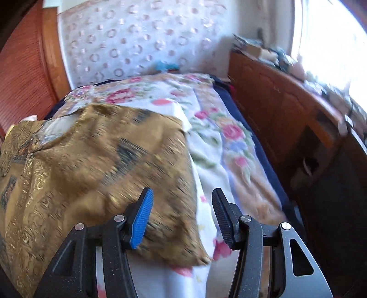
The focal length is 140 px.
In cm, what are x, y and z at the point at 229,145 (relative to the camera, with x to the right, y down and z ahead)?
(18.9, -4.3, 55.8)

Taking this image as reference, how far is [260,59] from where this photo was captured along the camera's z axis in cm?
100.0

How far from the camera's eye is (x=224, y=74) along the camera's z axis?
70.15 inches

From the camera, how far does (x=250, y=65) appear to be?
3.689 ft

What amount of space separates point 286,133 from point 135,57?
1943mm

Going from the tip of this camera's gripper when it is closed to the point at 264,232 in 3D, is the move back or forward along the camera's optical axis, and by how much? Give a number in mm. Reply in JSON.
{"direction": "back", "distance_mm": 66}

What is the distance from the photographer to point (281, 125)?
34.09 inches

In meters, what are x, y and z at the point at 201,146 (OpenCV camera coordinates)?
(0.069, -0.037, 0.551)

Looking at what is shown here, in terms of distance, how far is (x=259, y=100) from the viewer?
111.0 cm

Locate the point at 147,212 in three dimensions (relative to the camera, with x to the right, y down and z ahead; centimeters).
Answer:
(-2.7, 4.1, 9.6)

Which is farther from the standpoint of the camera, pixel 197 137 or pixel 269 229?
pixel 197 137

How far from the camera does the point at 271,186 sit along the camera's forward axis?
41.4cm

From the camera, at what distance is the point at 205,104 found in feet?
2.556

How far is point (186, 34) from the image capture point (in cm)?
131.8

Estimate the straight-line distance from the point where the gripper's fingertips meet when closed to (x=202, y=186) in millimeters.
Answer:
294

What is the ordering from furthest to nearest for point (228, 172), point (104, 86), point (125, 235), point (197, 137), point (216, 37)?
1. point (216, 37)
2. point (104, 86)
3. point (197, 137)
4. point (228, 172)
5. point (125, 235)

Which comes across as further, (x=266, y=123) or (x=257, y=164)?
(x=266, y=123)

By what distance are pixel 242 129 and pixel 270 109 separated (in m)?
0.617

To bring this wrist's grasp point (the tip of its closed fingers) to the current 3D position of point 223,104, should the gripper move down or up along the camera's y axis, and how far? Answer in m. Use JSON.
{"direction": "up", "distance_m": 0.346}

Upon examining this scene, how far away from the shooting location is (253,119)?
1276mm

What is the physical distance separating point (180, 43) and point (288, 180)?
6.392 feet

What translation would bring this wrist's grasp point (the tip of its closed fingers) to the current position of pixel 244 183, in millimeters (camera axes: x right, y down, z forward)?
(196, 54, 296)

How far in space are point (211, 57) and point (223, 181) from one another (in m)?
1.850

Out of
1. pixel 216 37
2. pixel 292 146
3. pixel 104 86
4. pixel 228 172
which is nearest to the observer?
pixel 228 172

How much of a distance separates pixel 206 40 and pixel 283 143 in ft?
5.129

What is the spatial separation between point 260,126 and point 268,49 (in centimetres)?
93.1

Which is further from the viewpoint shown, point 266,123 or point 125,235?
point 266,123
